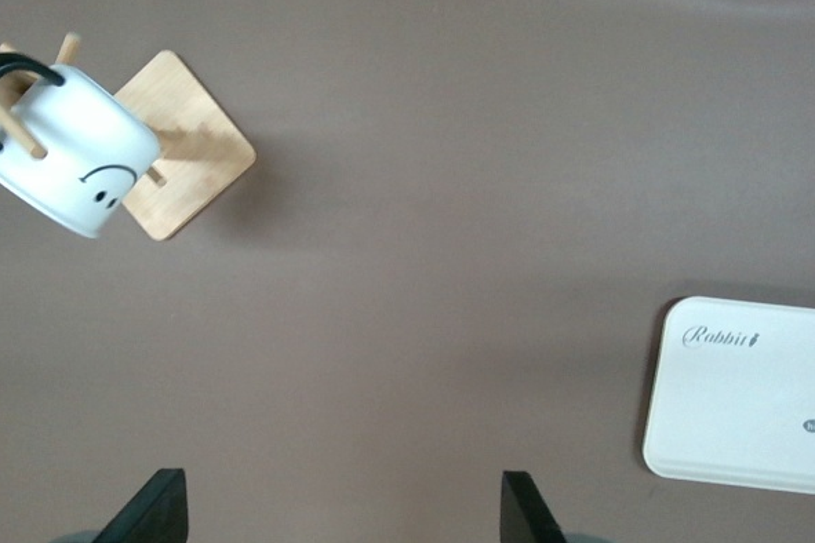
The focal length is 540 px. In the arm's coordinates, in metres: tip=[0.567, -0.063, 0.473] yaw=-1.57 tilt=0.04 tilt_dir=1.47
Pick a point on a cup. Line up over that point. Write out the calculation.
Cup: at (99, 146)
Spot straight below the gripper: (386, 316)
Offset right in the image ≈ -0.174 m
Offset up in the image ≈ 0.148 m
Image right, in the arm's axes = (cos(yaw), sin(yaw)) = (cos(-1.57), sin(-1.57)) = (0.001, -1.000)
Image up, in the arm's axes = (-sin(yaw), cos(yaw)) = (1.000, 0.001)
Move = offset right · image right + offset up · image up = -0.174 · (0.001, -1.000) + 0.148 · (1.000, 0.001) = (0.148, 0.174) m
Target = tip + move = (0.567, -0.063) + (0.148, 0.174) = (0.715, 0.111) m
Length of the move = √(0.148² + 0.174²) = 0.228 m
Lined up already (within 0.02 m)? 0.228 ≥ 0.02, so no
